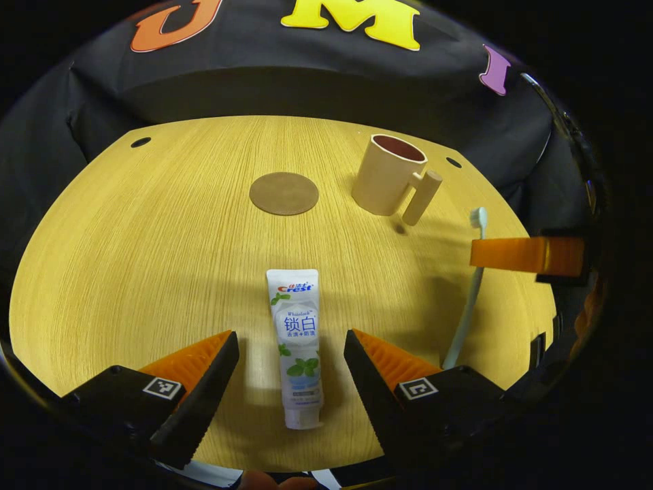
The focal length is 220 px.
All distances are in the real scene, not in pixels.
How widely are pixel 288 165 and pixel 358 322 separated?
250 millimetres

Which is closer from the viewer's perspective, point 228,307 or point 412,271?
point 228,307

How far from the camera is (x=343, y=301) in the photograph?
179 mm

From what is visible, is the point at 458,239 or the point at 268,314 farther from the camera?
the point at 458,239

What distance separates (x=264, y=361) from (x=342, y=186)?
24.5cm

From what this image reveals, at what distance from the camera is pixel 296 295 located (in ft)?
0.505

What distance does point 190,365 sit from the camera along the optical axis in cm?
7.9

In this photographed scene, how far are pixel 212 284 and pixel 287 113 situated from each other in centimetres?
48.2

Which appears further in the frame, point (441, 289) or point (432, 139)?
point (432, 139)

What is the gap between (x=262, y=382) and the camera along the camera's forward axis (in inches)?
4.80

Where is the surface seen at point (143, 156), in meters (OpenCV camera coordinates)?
(-0.313, -0.183, 0.245)

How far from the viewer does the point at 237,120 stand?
37.8 centimetres

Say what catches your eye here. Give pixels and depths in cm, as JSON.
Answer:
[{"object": "brown round coaster", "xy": [283, 193], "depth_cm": 24.4}, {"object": "pale wooden round desktop", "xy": [148, 258], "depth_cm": 15.4}]

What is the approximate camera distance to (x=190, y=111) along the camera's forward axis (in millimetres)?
346

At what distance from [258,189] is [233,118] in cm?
32.4

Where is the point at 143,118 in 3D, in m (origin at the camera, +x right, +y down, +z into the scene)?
(-0.454, -0.384, 0.303)

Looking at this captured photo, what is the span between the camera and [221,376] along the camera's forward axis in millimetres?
89

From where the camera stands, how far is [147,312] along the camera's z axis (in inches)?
4.93
